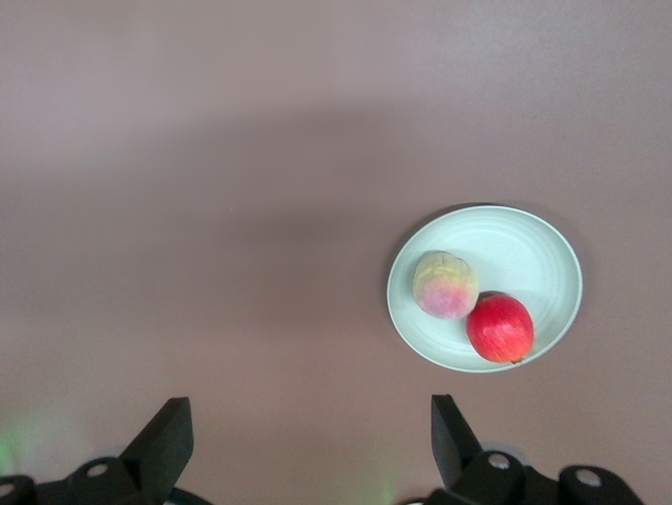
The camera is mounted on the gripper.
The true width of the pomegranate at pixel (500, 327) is 2.9 inches.
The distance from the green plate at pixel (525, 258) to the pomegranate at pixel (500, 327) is 3.6 inches.
